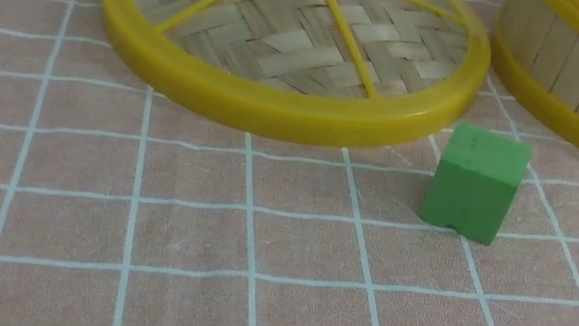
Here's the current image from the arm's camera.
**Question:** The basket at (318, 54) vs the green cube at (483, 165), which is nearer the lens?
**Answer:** the green cube

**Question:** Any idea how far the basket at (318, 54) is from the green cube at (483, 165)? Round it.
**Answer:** 11 centimetres

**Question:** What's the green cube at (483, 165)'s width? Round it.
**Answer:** 3 centimetres

